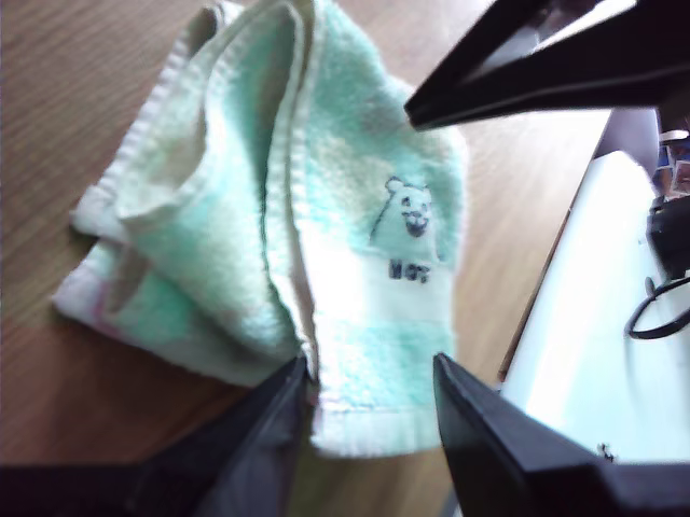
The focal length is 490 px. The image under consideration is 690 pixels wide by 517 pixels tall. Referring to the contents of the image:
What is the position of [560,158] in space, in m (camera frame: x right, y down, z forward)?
(0.146, -0.074, 0.344)

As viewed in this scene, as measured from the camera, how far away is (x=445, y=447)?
118mm

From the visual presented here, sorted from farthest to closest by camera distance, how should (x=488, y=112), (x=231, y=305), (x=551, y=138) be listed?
1. (x=551, y=138)
2. (x=488, y=112)
3. (x=231, y=305)

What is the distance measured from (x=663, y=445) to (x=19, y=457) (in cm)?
38.4

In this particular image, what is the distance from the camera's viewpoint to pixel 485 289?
262mm

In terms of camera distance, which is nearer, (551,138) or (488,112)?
(488,112)

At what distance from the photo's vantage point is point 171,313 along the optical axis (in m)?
0.131

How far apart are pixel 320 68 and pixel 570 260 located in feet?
0.792

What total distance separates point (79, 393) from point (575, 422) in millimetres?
257

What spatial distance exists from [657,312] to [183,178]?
0.386 m

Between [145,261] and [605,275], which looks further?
[605,275]

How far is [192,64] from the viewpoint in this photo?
5.57 inches

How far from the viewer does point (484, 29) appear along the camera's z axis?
0.137 metres

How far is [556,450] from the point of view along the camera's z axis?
0.082 m

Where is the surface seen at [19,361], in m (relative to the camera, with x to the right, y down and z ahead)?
(-0.085, 0.025, 0.125)

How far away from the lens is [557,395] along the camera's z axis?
279 mm

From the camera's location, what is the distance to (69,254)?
0.451 feet

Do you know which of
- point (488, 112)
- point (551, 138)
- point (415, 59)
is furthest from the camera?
point (551, 138)

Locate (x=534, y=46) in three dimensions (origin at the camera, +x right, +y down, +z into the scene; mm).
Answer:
(57, -69, 155)

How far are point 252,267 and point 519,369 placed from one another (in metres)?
0.194

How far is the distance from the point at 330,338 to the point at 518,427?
0.204 ft

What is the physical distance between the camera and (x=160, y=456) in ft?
0.273

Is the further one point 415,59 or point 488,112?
point 415,59
